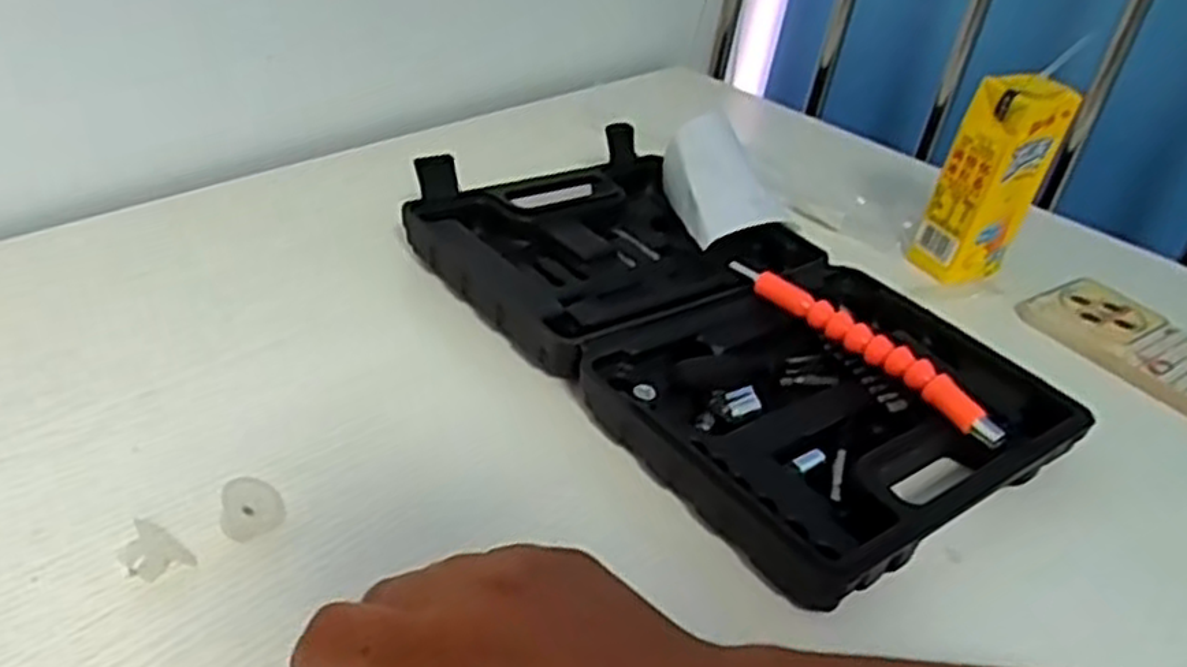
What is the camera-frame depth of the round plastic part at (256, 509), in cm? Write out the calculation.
Opposite edges: (221, 511), (286, 511)
Real span across the view ≈ 2.6 cm
Apparent span = 286 − 221 = 65 px
Focal length ≈ 940 px
Distance = focal length × real span ÷ apparent span = 940 × 2.6 ÷ 65 = 37.6 cm
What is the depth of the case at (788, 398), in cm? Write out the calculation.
Opposite edges: (413, 163), (972, 508)
Real span across the view ≈ 36.2 cm
Apparent span = √((972 − 413)² + (508 − 163)²) = 657 px
Distance = focal length × real span ÷ apparent span = 940 × 36.2 ÷ 657 = 51.8 cm
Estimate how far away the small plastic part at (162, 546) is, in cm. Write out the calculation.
Opposite edges: (136, 531), (197, 562)
Real span across the view ≈ 2.5 cm
Apparent span = √((197 − 136)² + (562 − 531)²) = 68 px
Distance = focal length × real span ÷ apparent span = 940 × 2.5 ÷ 68 = 34.6 cm
